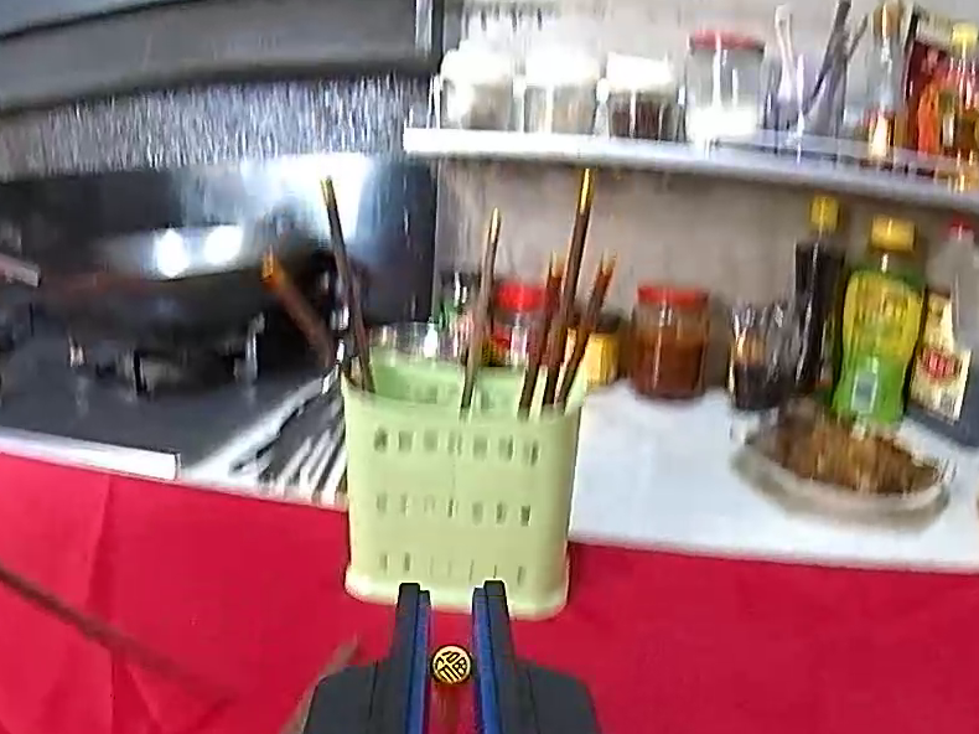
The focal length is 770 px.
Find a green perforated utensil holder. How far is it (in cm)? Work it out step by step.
Location: (454, 505)
Edge pixels: (348, 476), (571, 494)
Apparent size = sqrt((571 - 348)**2 + (494 - 476)**2) = 224 px
Real size ~ 13.3 cm
Depth = focal length * real size / apparent size = 770 * 13.3 / 224 = 45.7 cm
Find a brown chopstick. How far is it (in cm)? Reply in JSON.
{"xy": [364, 371], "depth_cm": 45.3}
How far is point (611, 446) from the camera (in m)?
0.742
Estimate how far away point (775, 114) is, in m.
0.726
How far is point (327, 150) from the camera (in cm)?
94.5
